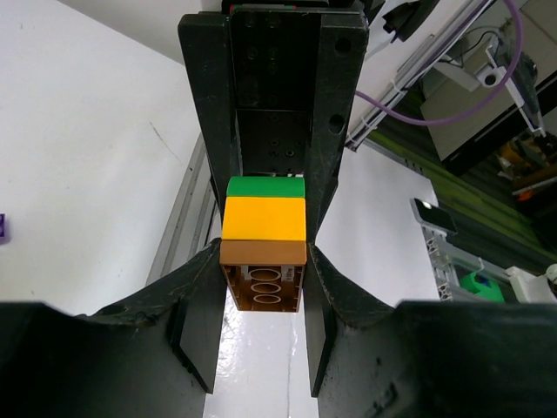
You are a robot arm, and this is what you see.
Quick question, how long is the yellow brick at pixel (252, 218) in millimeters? 32 millimetres
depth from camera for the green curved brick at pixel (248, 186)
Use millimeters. 143 millimetres
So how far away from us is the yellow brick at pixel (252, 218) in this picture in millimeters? 134 millimetres
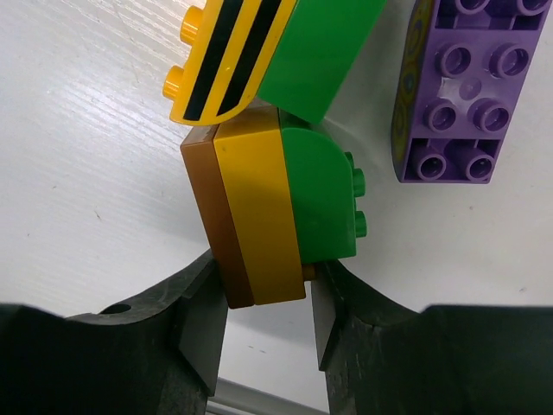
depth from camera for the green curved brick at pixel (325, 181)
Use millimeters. 102 millimetres
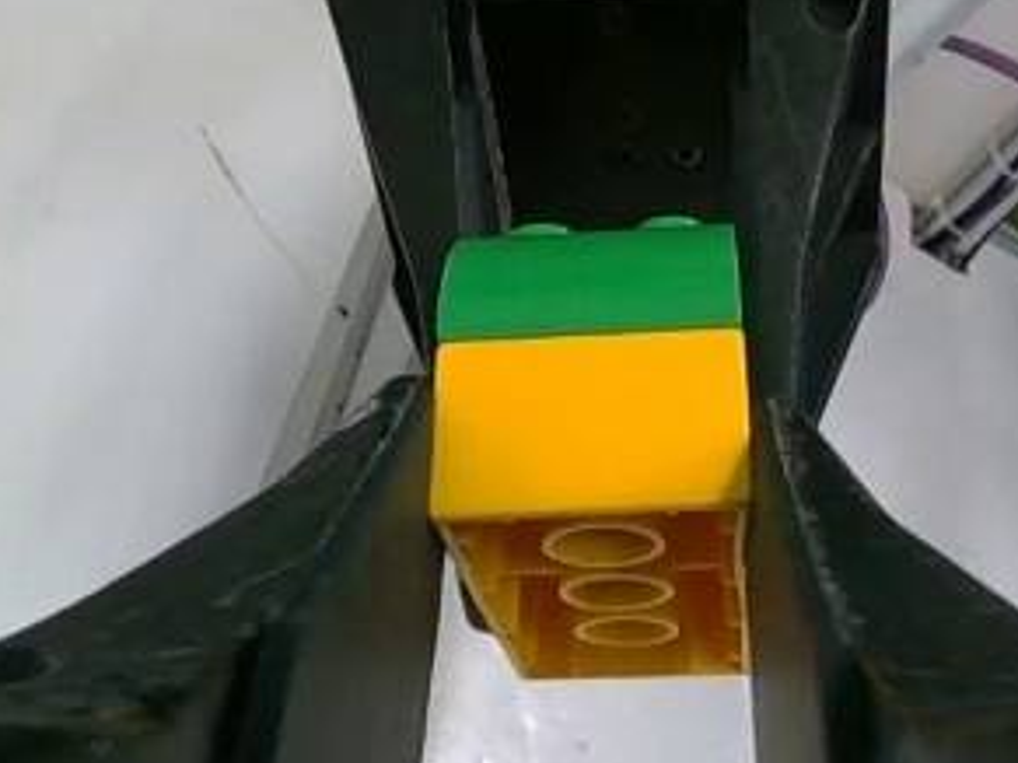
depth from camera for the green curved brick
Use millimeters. 147 millimetres
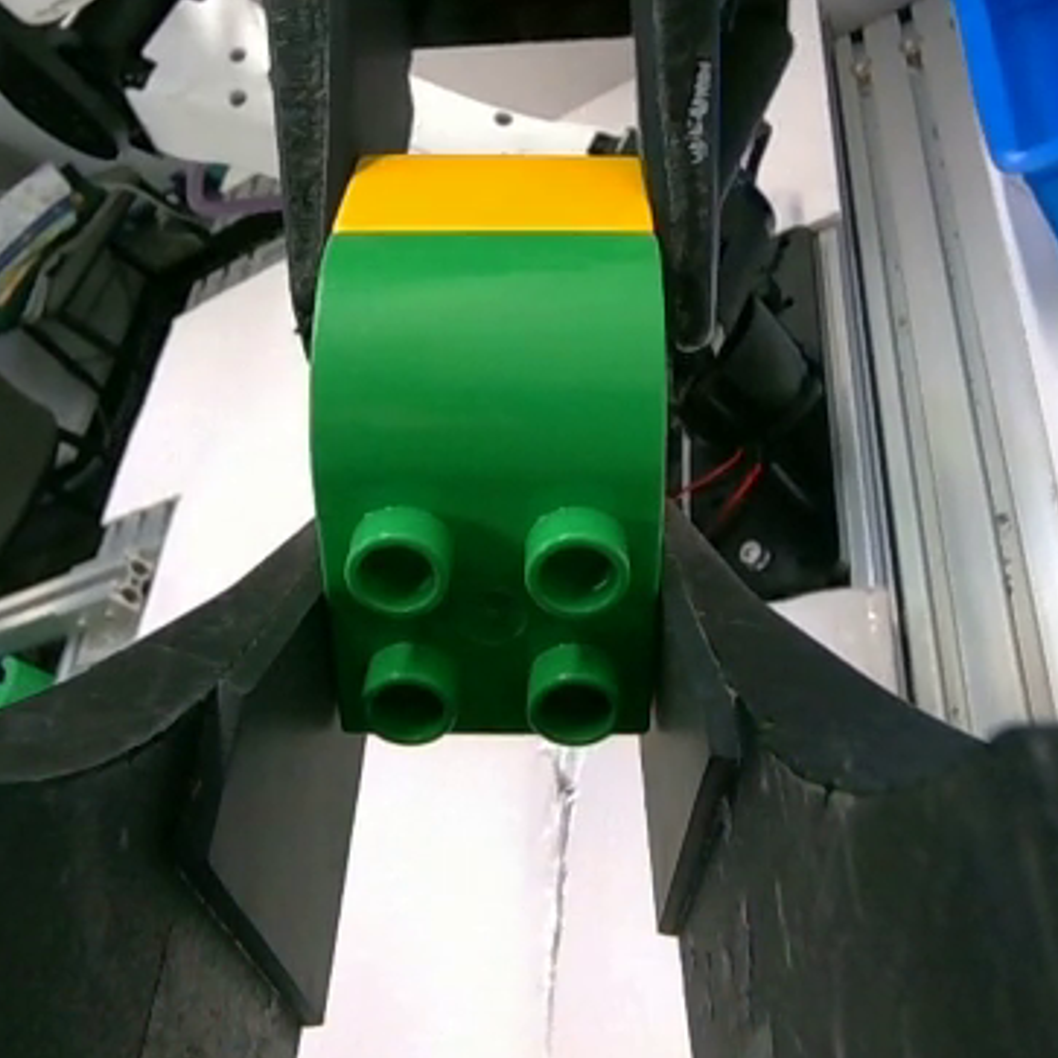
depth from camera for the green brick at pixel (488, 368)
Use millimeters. 101 millimetres
